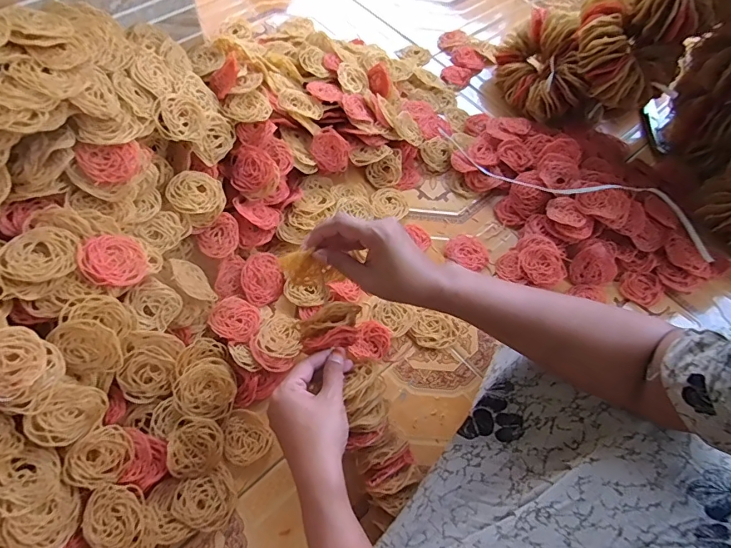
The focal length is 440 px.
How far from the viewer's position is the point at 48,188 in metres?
0.452

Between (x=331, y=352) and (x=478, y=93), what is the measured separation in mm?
626

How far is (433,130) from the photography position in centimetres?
72.2

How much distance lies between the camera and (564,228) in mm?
624

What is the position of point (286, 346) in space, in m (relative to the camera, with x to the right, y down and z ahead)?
(-0.097, 0.090, 0.543)

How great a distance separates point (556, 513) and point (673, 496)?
0.098 m

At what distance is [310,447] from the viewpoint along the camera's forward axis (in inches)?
14.22

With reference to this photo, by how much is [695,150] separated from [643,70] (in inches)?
6.56

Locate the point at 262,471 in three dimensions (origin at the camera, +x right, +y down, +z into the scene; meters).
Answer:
(-0.115, 0.221, 0.491)

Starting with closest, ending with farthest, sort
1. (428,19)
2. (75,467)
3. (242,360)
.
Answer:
(75,467) < (242,360) < (428,19)

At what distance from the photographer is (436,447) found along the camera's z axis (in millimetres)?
512

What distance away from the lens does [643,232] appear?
64.7cm

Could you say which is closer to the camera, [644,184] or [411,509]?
[411,509]

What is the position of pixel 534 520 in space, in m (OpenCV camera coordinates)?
(0.145, 0.211, 0.376)

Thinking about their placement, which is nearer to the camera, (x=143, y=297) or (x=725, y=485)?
(x=725, y=485)

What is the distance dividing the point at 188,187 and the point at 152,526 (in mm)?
380

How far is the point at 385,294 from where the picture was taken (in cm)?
42.5

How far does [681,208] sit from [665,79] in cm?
19.6

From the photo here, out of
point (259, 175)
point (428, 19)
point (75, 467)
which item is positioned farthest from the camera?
point (428, 19)

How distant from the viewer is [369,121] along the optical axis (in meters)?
0.670

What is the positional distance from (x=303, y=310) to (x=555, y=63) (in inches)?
23.04

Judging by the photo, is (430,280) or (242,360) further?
(242,360)

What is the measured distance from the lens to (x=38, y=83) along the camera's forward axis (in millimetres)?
419
